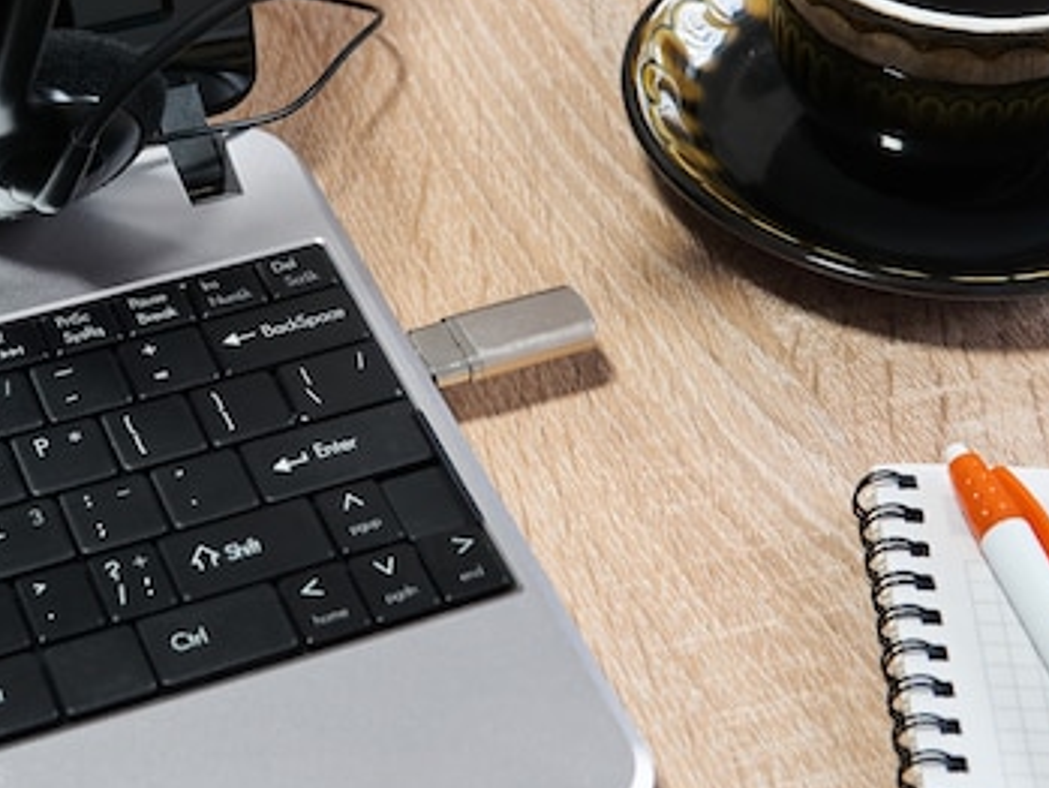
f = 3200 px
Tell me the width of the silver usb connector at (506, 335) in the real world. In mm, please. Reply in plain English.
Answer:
13 mm, roughly.
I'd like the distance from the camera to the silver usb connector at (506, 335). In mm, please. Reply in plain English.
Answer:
The depth is 642 mm.
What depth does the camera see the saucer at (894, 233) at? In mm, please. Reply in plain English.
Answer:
665 mm or so.
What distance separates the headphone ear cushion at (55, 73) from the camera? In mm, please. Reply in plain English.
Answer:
Approximately 635 mm.
